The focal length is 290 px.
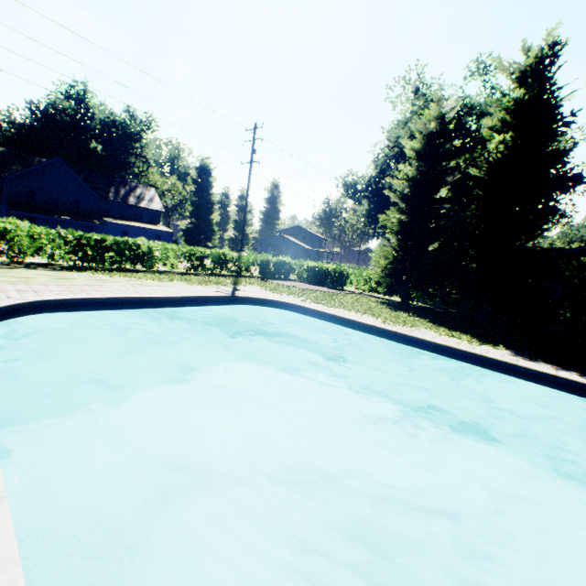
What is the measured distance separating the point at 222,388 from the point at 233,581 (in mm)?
6546

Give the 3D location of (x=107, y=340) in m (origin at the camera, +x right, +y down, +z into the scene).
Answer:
(-5.90, 1.50, 9.33)

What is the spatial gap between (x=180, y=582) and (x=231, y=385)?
269 inches

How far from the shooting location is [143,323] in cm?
1009

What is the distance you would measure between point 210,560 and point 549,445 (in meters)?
8.48

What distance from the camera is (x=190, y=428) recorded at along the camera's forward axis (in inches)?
309

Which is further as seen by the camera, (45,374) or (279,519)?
(45,374)

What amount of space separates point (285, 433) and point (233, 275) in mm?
16107

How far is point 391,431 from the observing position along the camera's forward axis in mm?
8648

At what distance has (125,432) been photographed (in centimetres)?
738

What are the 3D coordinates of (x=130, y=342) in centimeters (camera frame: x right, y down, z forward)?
(-548, 168, 988)

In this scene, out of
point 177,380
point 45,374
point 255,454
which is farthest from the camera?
point 177,380

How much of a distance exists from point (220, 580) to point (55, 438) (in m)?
5.37

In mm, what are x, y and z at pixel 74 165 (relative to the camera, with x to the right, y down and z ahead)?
(-41901, -24508, 56219)

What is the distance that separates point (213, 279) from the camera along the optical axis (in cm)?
1736

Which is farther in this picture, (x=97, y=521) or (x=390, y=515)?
(x=390, y=515)

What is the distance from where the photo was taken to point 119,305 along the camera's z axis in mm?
9406

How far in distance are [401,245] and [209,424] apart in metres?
14.6

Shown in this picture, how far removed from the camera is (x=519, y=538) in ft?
17.6

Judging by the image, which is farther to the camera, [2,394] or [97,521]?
[2,394]

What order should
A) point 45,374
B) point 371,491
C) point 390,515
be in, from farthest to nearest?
point 45,374
point 371,491
point 390,515

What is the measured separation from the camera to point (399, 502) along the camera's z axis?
5.96 metres

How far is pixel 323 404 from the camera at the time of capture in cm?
1001
